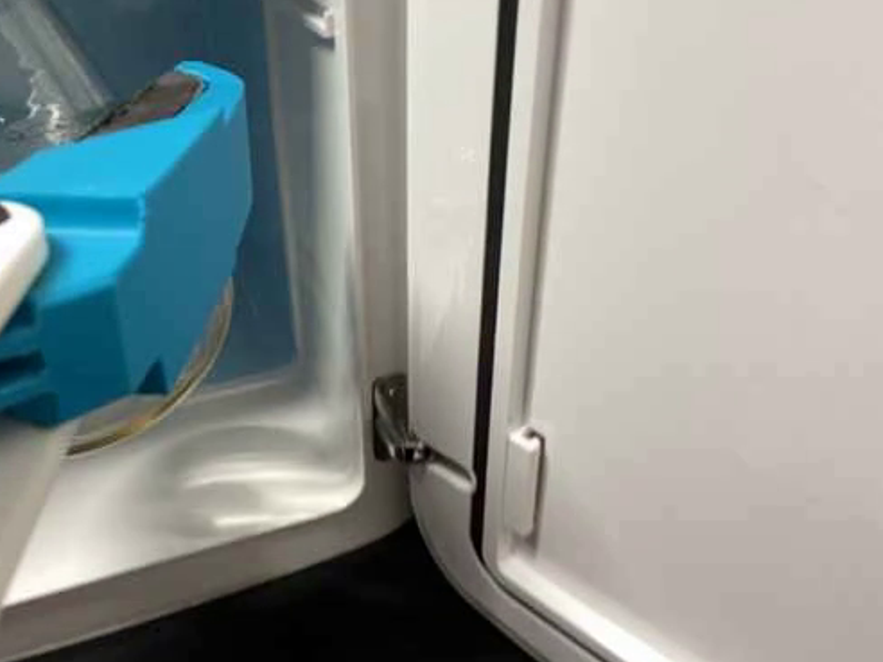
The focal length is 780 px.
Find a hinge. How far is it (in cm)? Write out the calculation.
Position in the image: (395, 444)
Edges: (379, 379), (405, 461)
Span in the image = sqrt((405 - 379)**2 + (461 - 379)**2) = 86 px
Actual span ~ 2.6 cm
Depth = focal length * actual span / span in the image = 780 * 2.6 / 86 = 23.6 cm
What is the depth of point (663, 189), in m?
0.165
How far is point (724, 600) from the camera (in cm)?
18.6
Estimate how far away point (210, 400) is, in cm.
31.6
